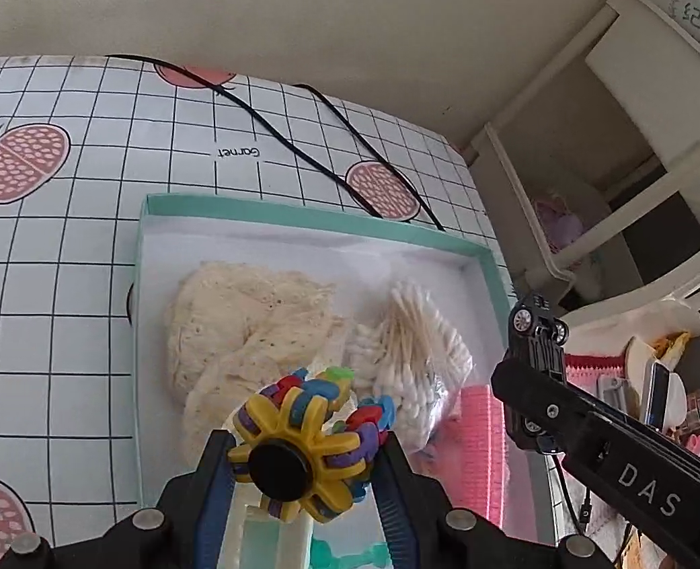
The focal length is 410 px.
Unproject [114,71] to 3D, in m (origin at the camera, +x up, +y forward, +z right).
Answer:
(0.171, 0.248, -0.170)

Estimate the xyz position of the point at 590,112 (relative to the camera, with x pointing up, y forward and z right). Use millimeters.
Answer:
(236, 449, 322)

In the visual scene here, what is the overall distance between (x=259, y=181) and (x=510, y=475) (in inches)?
10.14

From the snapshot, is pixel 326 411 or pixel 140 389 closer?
pixel 326 411

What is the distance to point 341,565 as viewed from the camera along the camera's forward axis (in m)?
0.154

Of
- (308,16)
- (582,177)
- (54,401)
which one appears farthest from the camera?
(582,177)

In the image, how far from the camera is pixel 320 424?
98 millimetres

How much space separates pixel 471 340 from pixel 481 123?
1.139 feet

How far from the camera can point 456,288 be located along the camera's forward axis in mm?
294

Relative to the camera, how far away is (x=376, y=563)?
16.2 cm

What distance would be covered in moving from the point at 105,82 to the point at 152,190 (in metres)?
0.117

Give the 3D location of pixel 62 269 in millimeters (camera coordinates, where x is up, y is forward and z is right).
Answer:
(12, 171, -143)

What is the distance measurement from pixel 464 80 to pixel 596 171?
290 mm

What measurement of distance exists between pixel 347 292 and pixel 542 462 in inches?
6.54

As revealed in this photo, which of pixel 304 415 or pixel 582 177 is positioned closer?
pixel 304 415

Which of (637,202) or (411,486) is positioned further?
(637,202)

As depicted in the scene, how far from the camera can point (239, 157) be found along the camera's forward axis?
0.264m

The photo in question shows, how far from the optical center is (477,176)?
50.5cm

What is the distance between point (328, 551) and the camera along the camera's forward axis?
6.05 inches

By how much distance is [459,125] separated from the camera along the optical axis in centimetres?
49.9

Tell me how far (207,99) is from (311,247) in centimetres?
14.9

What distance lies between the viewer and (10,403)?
131 mm

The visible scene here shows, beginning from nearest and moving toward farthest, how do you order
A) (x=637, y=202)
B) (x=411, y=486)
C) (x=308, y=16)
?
1. (x=411, y=486)
2. (x=637, y=202)
3. (x=308, y=16)
